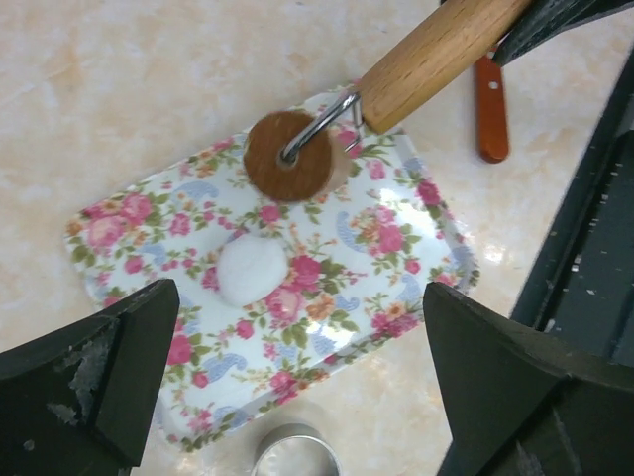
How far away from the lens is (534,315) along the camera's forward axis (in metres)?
0.395

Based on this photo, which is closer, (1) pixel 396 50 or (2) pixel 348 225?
(1) pixel 396 50

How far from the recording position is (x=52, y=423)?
0.243 feet

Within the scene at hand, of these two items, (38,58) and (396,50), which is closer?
(396,50)

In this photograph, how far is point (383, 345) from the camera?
1.217 ft

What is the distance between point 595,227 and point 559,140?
88mm

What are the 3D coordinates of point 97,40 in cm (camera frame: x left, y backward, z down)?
(19.7, -37.2, -17.7)

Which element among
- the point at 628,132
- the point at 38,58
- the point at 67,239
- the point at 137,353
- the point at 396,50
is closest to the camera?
the point at 137,353

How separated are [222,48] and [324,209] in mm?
175

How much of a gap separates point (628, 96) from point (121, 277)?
1.666ft

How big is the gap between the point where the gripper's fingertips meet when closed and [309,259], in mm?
219

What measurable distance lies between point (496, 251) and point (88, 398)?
37.2 cm

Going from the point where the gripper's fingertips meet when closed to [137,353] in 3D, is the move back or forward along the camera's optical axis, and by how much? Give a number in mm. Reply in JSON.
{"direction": "back", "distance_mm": 37}

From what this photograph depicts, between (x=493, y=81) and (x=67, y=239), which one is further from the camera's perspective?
(x=493, y=81)

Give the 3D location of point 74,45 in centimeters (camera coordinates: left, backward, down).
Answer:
(21.7, -36.9, -17.2)

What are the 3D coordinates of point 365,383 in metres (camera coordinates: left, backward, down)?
(-0.040, -0.365, 0.123)

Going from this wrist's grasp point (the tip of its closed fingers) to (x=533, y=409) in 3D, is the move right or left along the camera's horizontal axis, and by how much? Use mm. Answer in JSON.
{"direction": "right", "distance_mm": 47}

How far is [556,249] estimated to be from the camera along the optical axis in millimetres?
404

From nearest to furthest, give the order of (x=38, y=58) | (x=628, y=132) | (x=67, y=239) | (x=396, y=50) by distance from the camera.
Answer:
(x=396, y=50) < (x=67, y=239) < (x=38, y=58) < (x=628, y=132)

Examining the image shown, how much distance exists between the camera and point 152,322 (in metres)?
0.123

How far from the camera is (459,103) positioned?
0.406 m

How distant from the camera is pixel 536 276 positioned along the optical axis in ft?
1.307

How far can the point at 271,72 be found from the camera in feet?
1.271

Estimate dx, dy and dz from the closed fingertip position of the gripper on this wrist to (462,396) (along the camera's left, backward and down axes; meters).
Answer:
(-0.046, 0.034, 0.023)

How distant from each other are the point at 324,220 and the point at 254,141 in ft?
0.801

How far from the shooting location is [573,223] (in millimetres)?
410

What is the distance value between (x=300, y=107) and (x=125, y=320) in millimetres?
304
